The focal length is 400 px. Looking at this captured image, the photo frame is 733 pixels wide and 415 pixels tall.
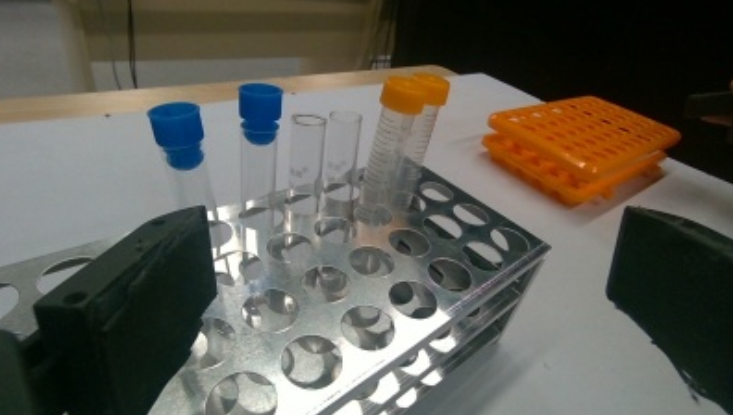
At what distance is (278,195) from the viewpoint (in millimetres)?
187

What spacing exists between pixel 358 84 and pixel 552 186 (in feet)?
1.147

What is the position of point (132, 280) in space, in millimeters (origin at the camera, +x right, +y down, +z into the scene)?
(-36, 11, 62)

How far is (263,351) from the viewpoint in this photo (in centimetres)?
12.4

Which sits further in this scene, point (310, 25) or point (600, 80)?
point (310, 25)

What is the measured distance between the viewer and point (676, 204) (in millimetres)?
430

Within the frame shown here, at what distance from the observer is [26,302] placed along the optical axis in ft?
0.390

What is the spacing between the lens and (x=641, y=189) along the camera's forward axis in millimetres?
444

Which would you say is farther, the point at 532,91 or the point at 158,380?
the point at 532,91

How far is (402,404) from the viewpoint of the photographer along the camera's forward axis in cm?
17.7

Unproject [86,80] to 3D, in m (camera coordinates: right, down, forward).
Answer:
(-0.964, -0.436, 1.379)

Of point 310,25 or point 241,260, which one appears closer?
point 241,260

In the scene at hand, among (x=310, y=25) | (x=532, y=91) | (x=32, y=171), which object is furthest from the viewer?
(x=310, y=25)

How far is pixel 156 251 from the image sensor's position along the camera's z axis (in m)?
0.069

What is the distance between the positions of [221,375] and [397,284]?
0.070 m

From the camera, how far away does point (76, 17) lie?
4.116ft

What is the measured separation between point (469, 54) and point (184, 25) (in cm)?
104.1

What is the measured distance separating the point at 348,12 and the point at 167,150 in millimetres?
1869

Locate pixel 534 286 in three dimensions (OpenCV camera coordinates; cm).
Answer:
(12.0, 5.7, 28.7)

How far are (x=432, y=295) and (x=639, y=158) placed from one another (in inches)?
14.47

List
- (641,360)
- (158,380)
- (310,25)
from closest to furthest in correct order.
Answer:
1. (158,380)
2. (641,360)
3. (310,25)

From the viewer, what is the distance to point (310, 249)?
16.4 cm

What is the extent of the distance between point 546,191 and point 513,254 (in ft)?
0.798
